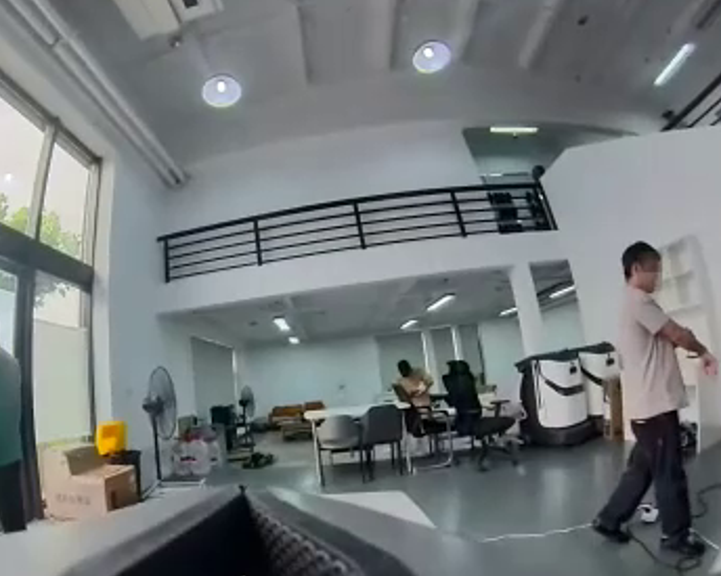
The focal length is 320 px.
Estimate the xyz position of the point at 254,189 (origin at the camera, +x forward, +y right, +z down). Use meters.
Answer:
(4.645, -1.541, -1.556)

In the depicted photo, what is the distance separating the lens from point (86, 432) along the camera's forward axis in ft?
7.305

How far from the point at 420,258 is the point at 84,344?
4.252m

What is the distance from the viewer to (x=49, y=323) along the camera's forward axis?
6.700 ft

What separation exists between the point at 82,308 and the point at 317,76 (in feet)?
16.625

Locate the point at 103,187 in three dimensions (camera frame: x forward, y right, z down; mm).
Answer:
(3095, -3099, -1431)

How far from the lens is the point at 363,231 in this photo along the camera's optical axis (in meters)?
4.578

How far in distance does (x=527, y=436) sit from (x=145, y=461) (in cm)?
442.5

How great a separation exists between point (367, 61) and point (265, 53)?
5.505ft

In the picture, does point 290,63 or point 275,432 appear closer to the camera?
point 290,63

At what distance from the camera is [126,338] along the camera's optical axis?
9.700 feet

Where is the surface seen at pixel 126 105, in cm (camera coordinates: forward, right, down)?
(297.2, -263.2, -240.4)

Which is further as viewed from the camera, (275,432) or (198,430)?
(275,432)

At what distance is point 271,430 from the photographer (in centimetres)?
625.8

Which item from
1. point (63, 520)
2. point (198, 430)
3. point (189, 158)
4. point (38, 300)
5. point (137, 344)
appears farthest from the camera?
point (189, 158)

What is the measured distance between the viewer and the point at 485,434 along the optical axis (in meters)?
3.066

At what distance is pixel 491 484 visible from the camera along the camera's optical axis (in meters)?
2.555

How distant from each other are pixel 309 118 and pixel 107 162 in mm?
3174

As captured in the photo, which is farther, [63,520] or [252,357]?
[252,357]

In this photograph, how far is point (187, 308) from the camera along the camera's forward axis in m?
3.909

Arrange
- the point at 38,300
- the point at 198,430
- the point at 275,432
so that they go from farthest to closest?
the point at 275,432 > the point at 198,430 > the point at 38,300

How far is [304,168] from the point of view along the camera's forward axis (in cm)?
478.3

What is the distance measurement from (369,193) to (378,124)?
1293 millimetres
